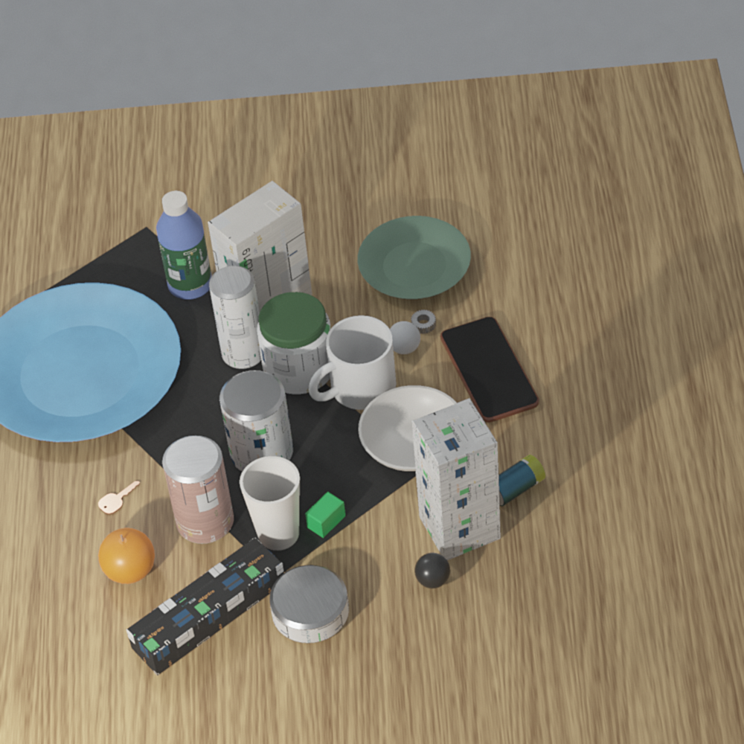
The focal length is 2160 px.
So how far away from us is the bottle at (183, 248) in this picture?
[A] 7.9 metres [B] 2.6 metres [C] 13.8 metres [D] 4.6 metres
B
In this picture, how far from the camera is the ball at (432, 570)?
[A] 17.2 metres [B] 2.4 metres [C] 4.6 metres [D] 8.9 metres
B
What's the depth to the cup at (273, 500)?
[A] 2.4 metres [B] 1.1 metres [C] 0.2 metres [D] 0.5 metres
A
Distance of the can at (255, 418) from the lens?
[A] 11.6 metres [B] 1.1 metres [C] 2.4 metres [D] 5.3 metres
C
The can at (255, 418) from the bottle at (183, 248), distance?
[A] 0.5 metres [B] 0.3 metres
B
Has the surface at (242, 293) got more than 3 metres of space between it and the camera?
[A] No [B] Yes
A
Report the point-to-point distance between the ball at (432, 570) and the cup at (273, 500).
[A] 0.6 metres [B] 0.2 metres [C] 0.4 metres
B
